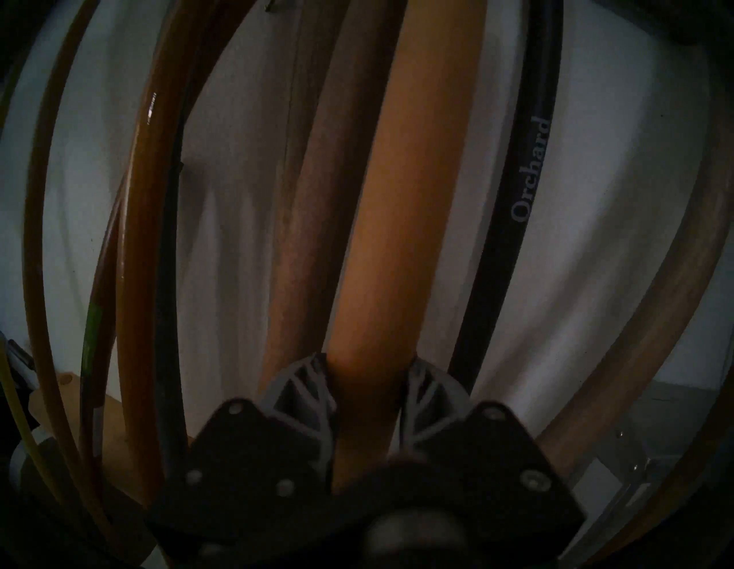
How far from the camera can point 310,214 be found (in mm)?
131

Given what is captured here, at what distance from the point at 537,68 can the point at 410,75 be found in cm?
15.4

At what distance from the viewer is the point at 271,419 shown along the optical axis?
0.246 feet

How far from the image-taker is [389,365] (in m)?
0.098

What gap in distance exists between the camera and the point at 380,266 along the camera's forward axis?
0.092 m

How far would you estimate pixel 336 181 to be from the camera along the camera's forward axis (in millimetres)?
127

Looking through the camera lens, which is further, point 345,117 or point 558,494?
point 345,117

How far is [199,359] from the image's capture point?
0.356 metres

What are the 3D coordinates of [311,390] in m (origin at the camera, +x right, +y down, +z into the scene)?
(-0.018, 0.039, 0.096)

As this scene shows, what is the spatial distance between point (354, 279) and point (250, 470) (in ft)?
0.210

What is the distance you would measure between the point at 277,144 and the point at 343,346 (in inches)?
8.72

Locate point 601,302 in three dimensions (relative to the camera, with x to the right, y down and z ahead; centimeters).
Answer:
(24.4, 2.4, 25.4)

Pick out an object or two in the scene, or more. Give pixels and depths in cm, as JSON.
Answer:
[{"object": "plain stick", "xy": [400, 223], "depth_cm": 9.0}]

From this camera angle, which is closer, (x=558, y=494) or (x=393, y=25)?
(x=558, y=494)

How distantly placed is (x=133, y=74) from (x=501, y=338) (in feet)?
1.616

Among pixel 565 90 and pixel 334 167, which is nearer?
pixel 334 167

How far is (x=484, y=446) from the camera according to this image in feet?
0.216

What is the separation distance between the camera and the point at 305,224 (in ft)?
0.433
